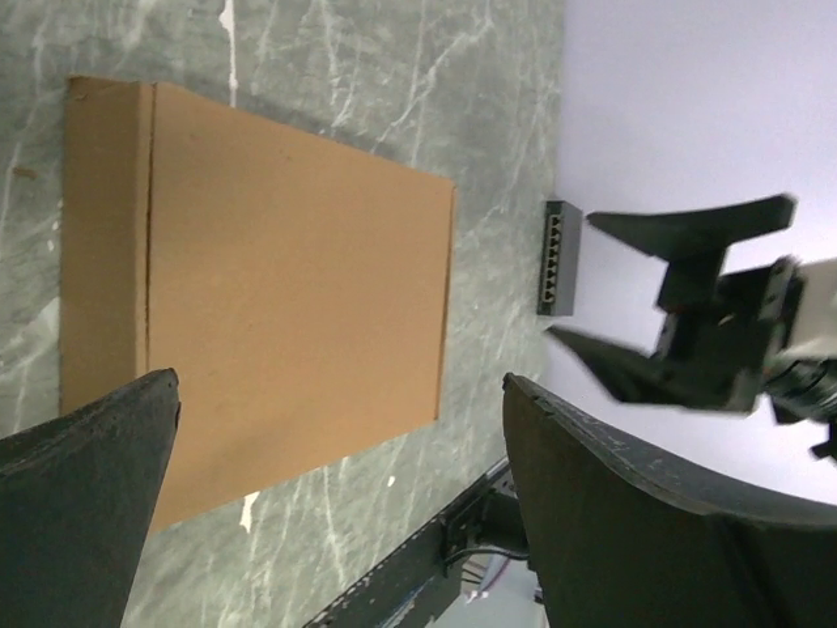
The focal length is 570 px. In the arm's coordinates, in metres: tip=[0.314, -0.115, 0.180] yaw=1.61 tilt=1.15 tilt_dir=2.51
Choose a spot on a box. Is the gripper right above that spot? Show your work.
Box: at (256, 241)
Where the gripper would land: (36, 334)
Error right in the image ≈ 0.073 m
Error up in the image ≈ 0.042 m
Image right, in the arm's axes = (cos(yaw), sin(yaw)) = (cos(1.61), sin(1.61)) = (-0.039, 0.999)
Image up, in the arm's axes = (-sin(yaw), cos(yaw)) = (-0.999, -0.039)
Move = error right × image right + error up × image up = 0.073 × (-0.039, 0.999) + 0.042 × (-0.999, -0.039) = (-0.045, 0.071) m
Target = tip + move = (0.314, -0.115) + (-0.045, 0.071) = (0.269, -0.044) m
Distance to move = √((-0.045)² + 0.071²) = 0.084 m
Lined up (within 0.02 m)? 0.084 ≥ 0.02, so no
